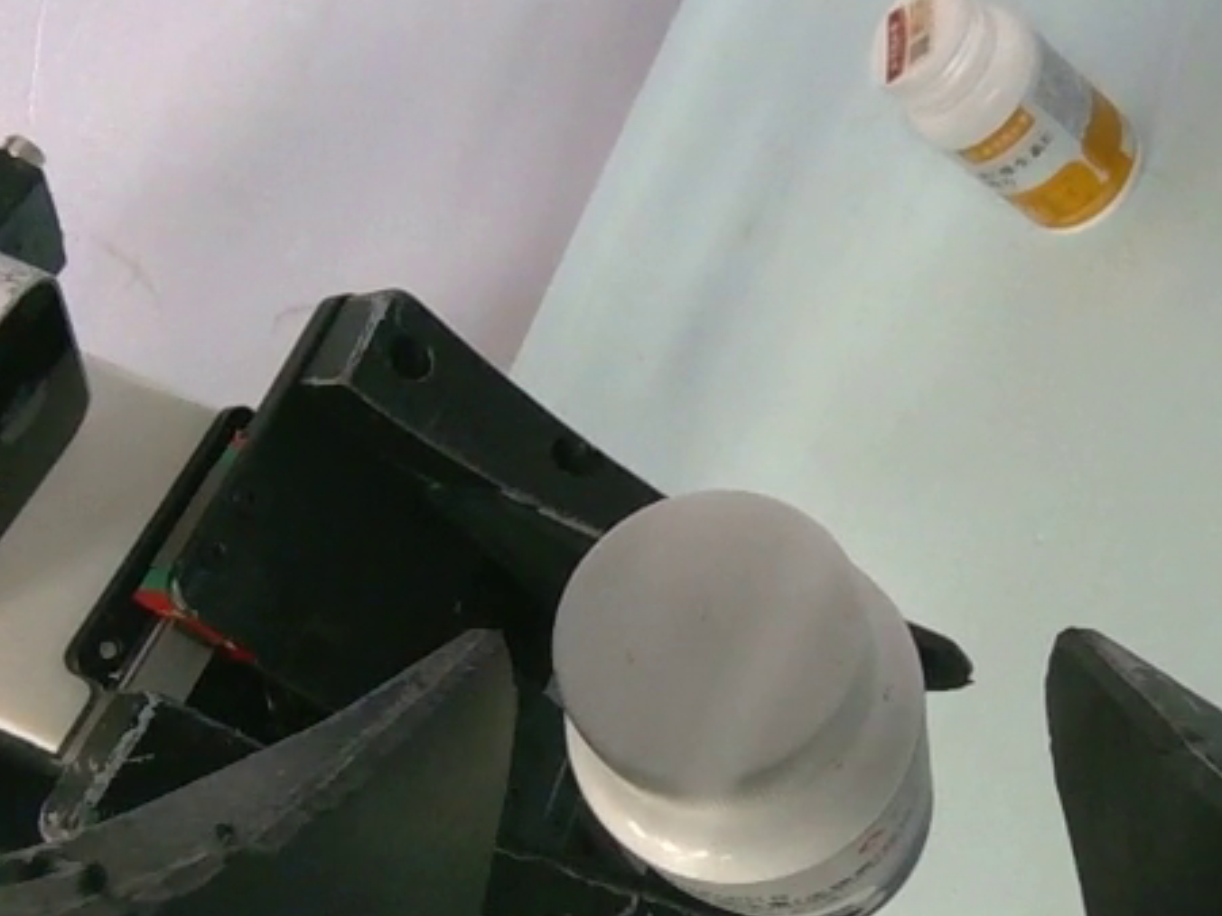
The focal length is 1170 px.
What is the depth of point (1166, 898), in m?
0.104
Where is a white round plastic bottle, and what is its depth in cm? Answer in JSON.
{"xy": [730, 640], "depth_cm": 14.0}
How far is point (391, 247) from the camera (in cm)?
70.9
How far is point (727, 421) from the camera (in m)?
0.565
